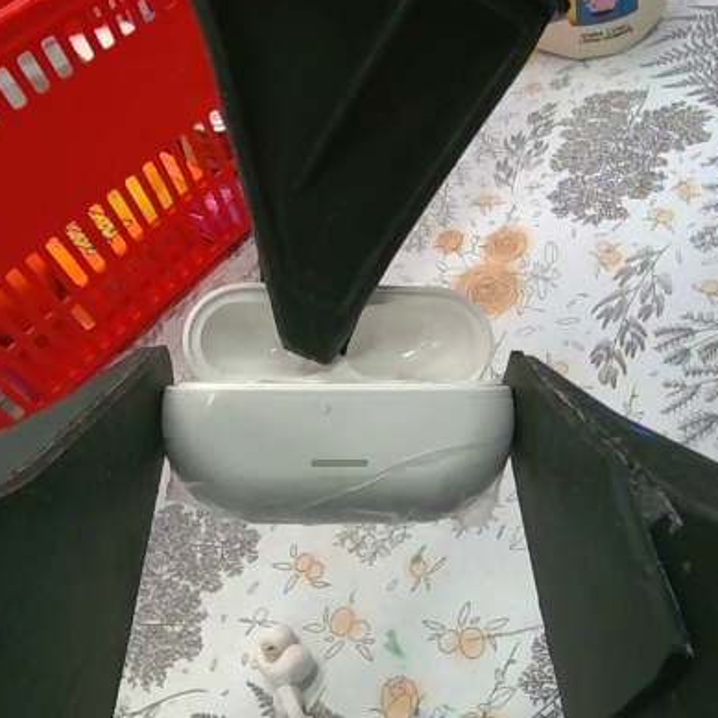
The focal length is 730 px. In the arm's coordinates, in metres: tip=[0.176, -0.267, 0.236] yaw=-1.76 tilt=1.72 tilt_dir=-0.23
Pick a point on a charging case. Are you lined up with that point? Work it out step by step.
Charging case: pixel (338, 451)
Where the gripper would land, going straight down: (345, 379)
Offset right in the image ≈ 0.002 m
Offset up in the image ≈ -0.024 m
Image right, in the arm's axes = (cos(yaw), sin(yaw)) = (cos(-1.76), sin(-1.76)) = (-0.188, -0.982)
Image up, in the arm's axes = (-sin(yaw), cos(yaw)) = (0.982, -0.188)
Move = offset right × image right + offset up × image up = 0.002 × (-0.188, -0.982) + (-0.024) × (0.982, -0.188) = (-0.024, 0.003) m
Target = tip + move = (0.176, -0.267) + (-0.024, 0.003) = (0.152, -0.264) m
Distance to move = √((-0.024)² + 0.003²) = 0.024 m
Lined up (within 0.02 m)? 0.024 ≥ 0.02, so no
